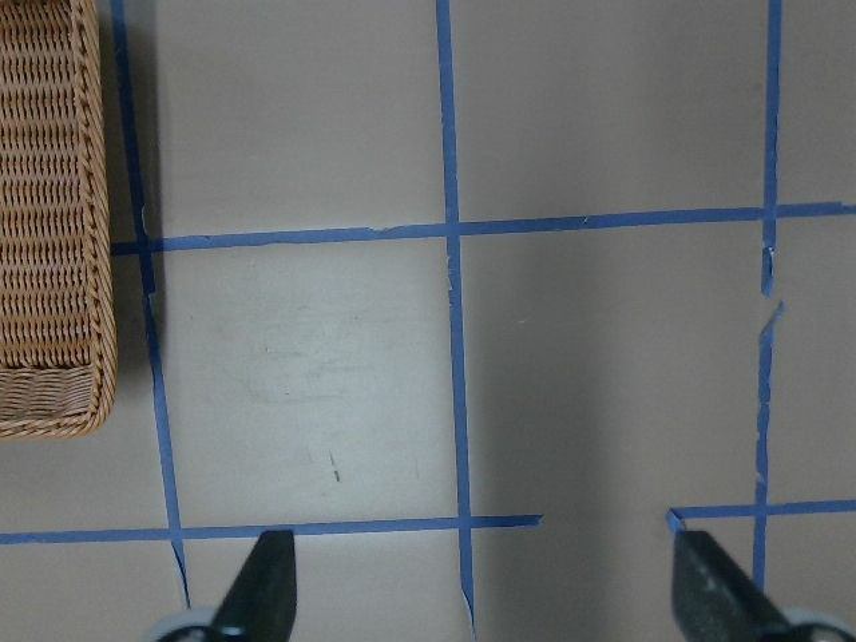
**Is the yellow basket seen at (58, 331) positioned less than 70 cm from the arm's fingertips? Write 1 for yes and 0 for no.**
1

